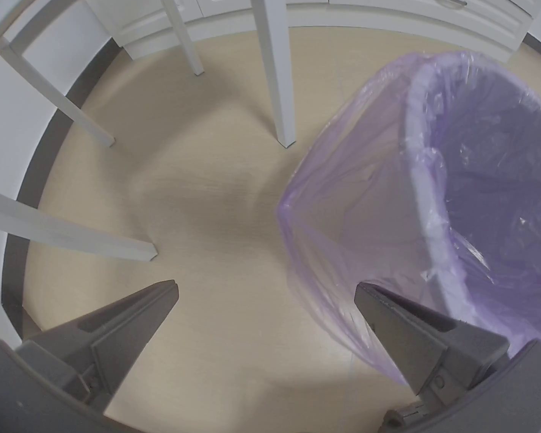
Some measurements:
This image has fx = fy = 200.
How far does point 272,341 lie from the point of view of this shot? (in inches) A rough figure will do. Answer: From the viewpoint of this photo, point 272,341 is 11 in away.
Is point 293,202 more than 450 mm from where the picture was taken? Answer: No.
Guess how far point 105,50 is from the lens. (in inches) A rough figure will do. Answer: The camera sees point 105,50 at a depth of 21 in.
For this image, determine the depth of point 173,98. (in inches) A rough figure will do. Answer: In this image, the depth of point 173,98 is roughly 17 in.
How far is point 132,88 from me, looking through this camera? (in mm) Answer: From the viewpoint of this photo, point 132,88 is 492 mm away.
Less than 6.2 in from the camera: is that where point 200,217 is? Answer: No.
